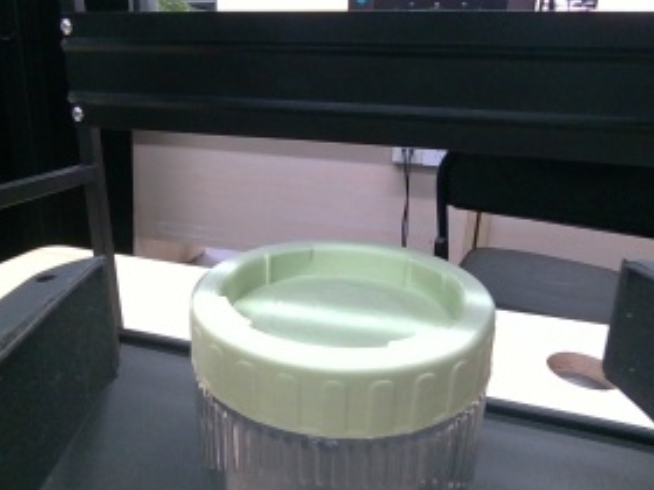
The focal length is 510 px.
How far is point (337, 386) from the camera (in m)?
0.099
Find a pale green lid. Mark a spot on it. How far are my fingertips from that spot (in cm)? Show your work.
Where the fingertips would meet: pixel (352, 271), depth ≈ 11.2 cm
Pale green lid: pixel (344, 327), depth ≈ 12.9 cm
Ahead = object depth - fingertip depth = 12.9 - 11.2 = 1.7 cm
Right of the fingertips ≈ -0.1 cm
Down from the fingertips ≈ 1.5 cm
Distance = √(ahead² + right² + down²) = √(1.7² + (-0.1)² + 1.5²) = 2.3 cm
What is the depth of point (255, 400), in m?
0.106
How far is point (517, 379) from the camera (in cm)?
35.3
